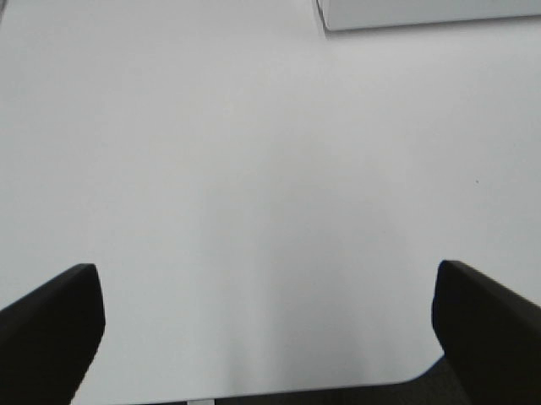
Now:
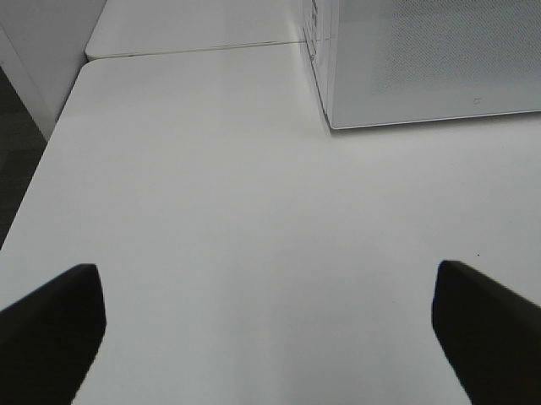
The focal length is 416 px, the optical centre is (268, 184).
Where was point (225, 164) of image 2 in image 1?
[204, 72]
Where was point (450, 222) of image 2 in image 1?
[451, 142]
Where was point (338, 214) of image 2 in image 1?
[331, 133]
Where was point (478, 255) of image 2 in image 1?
[479, 178]
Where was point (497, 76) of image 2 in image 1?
out of view
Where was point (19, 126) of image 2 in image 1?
out of view
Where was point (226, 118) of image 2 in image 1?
[205, 14]
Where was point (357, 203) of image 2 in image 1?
[352, 120]
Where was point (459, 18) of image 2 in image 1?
out of view
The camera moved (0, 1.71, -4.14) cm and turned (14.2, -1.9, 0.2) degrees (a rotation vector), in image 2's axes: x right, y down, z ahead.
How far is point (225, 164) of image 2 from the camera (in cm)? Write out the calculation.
In image 1: (204, 72)
Lens distortion: small
With the camera's turn undone = (204, 72) rotated by (-14.2, 1.9, -0.2) degrees = (220, 178)
Disparity in y = 178 − 164 = 14 px
Pixels from centre = 178 − 184 = -6 px
Depth = (focal length × move down − pixels from centre × move ahead) / disparity = (416 × 1.71 − (-6) × (-4.14)) / 14 = (711.36 − 24.84) / 14 = 686.52 / 14 = 49.0 cm
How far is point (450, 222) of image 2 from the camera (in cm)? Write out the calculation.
In image 1: (451, 142)
Lens distortion: small
With the camera's turn undone = (451, 142) rotated by (-14.2, 1.9, -0.2) degrees = (469, 245)
Disparity in y = 245 − 222 = 23 px
Pixels from centre = 245 − 184 = 61 px
Depth = (focal length × move down − pixels from centre × move ahead) / disparity = (416 × 1.71 − 61 × (-4.14)) / 23 = (711.36 − (-252.54)) / 23 = 963.9 / 23 = 41.9 cm
